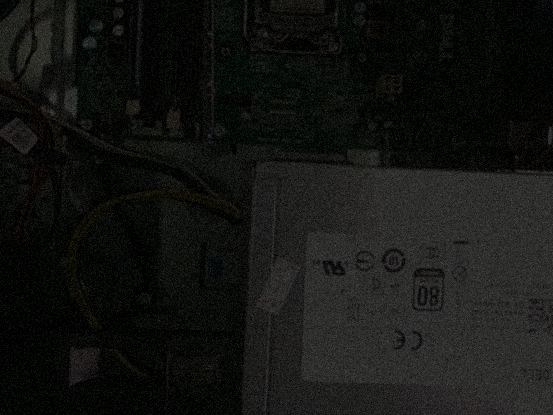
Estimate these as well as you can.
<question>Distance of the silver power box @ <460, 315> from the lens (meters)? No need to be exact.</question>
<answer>It's about 0.16 m away.</answer>
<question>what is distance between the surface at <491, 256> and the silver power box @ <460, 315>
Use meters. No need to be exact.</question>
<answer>Somewhere around 0.02 m.</answer>
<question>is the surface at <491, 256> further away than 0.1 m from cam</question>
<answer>yes</answer>
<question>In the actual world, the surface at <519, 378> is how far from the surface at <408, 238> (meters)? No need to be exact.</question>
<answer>Around 0.05 m.</answer>
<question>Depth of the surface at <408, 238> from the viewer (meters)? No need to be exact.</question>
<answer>0.15 m or so.</answer>
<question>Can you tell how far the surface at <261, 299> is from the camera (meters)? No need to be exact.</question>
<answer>It's about 0.15 m away.</answer>
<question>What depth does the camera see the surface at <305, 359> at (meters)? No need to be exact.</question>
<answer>Estimated at 0.15 m.</answer>
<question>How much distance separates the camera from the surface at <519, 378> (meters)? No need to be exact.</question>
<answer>0.16 m.</answer>
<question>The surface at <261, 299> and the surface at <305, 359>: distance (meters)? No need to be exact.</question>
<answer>approx 0.02 m</answer>
